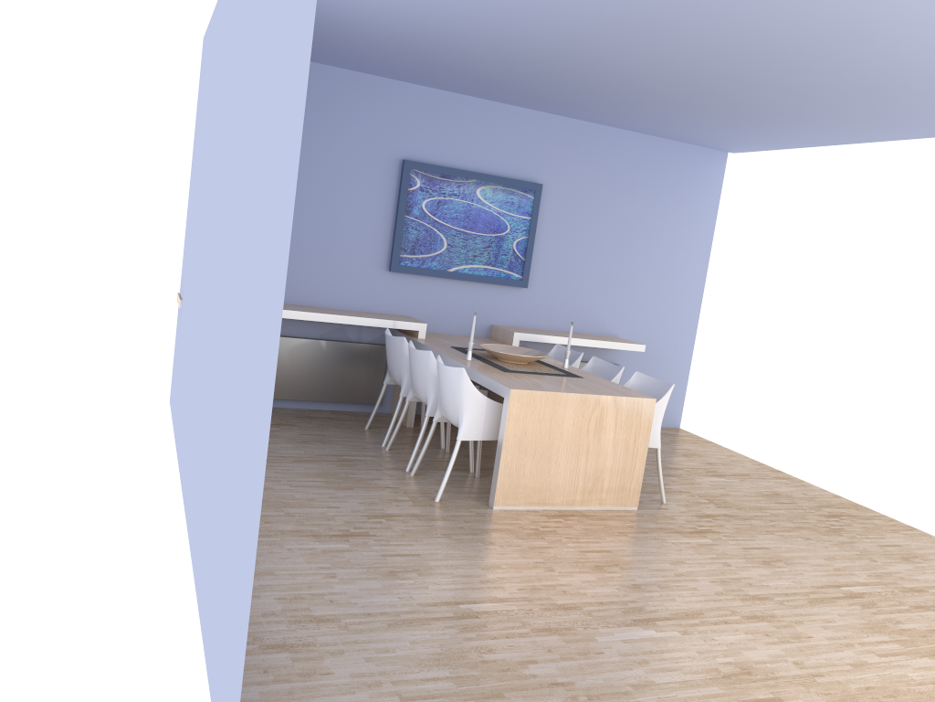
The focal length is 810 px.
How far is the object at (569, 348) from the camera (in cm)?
583.4
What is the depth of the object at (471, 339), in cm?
554.2
